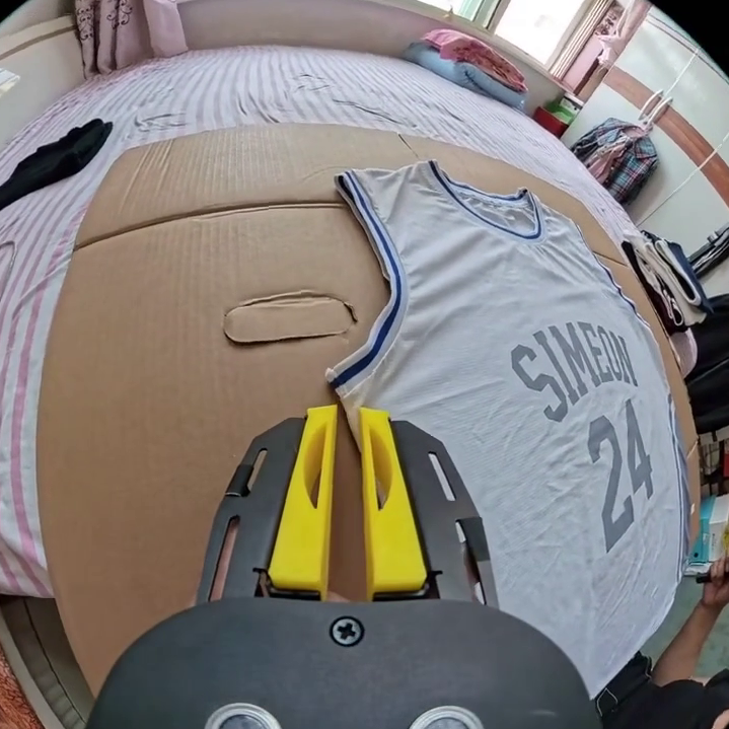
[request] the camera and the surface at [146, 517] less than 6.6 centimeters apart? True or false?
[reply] False.
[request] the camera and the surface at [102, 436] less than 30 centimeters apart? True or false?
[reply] True.
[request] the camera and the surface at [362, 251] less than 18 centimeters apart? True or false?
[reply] False.
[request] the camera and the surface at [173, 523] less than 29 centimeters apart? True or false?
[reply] True.
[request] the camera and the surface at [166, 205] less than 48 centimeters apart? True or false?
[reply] True.
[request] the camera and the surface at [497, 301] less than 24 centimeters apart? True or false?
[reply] False.
